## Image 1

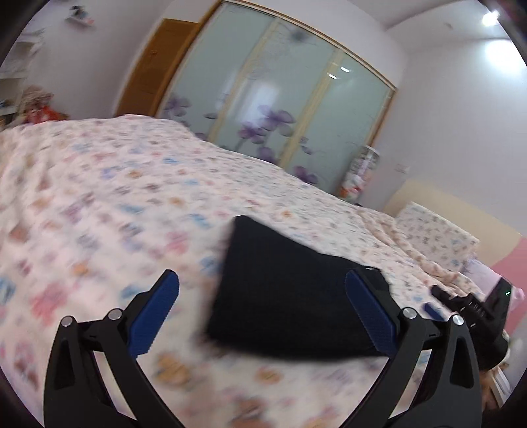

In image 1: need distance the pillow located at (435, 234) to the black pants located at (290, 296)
~1.18 metres
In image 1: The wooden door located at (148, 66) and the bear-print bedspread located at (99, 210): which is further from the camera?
Looks like the wooden door.
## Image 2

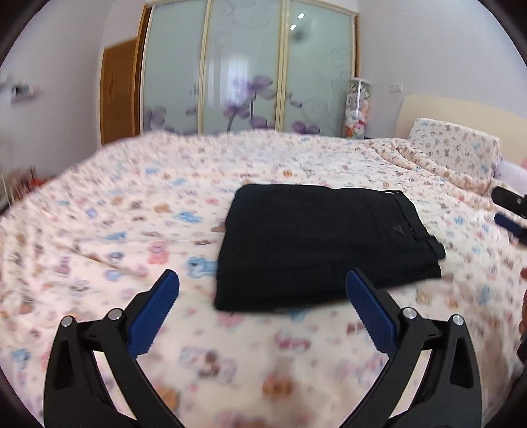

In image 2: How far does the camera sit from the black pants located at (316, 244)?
Depth: 0.22 metres.
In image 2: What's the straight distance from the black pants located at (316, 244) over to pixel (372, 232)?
approx 0.10 metres
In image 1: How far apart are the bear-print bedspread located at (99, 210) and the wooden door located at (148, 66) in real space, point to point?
Around 3.19 metres, point to point.
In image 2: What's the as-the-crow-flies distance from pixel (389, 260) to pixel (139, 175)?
approx 0.62 metres
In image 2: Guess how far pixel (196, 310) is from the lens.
Approximately 0.17 metres.
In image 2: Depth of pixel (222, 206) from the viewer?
The depth is 0.37 metres.
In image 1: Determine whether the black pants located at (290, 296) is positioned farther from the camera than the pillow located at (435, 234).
No.
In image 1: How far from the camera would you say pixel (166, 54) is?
Roughly 1.97 metres.
